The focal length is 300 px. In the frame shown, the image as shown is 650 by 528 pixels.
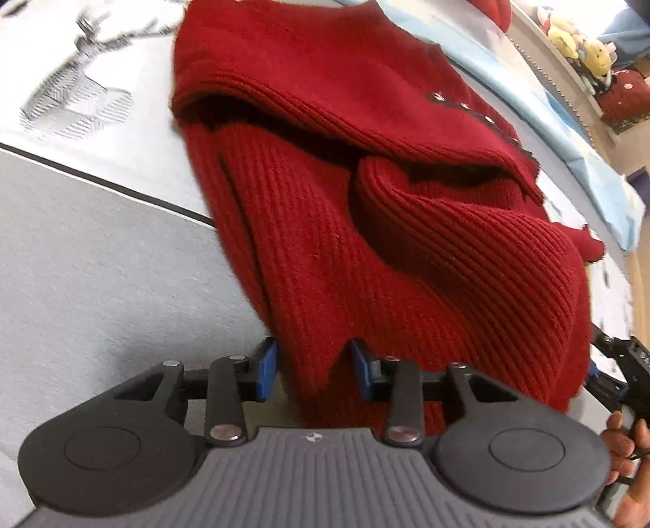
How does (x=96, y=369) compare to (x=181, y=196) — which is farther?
(x=181, y=196)

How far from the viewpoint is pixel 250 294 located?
6.58 inches

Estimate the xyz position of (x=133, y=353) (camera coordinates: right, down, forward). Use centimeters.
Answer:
(-10.0, 4.3, 13.7)

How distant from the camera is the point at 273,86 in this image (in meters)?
0.148

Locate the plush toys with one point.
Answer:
[576,41]

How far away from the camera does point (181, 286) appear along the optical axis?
0.157 m

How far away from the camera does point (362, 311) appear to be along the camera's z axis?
0.165 metres

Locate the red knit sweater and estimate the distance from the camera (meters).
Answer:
[365,202], 0.172 meters

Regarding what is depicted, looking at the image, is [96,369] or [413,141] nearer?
[96,369]

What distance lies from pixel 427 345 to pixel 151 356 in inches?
5.91

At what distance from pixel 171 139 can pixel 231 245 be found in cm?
9.1

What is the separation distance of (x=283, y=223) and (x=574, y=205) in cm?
60.4

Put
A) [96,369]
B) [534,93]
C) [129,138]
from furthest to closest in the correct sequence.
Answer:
[534,93] > [129,138] > [96,369]

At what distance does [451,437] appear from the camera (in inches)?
2.21

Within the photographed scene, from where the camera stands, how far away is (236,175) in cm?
16.5

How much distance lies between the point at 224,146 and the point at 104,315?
0.402 feet

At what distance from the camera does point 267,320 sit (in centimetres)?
16.6

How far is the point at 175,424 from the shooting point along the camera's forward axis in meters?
0.059

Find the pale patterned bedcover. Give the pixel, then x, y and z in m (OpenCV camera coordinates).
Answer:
[144,146], at (-0.116, -0.085, 0.166)

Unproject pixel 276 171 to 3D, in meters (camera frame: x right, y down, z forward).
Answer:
(-0.024, -0.057, 0.164)
